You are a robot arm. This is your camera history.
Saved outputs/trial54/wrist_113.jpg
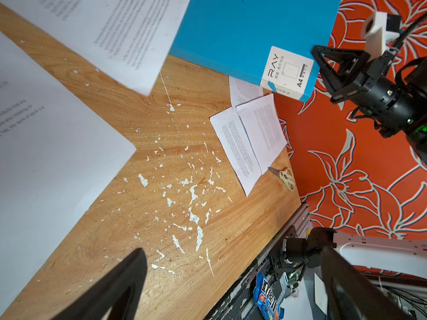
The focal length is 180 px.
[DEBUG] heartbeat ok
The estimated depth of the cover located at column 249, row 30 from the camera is 0.333 m.
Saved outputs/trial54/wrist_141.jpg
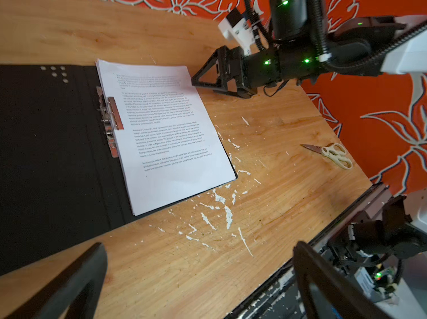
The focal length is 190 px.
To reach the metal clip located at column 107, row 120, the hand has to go left.
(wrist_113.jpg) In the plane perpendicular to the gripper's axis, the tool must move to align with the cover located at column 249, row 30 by 0.036 m right and 0.130 m up.
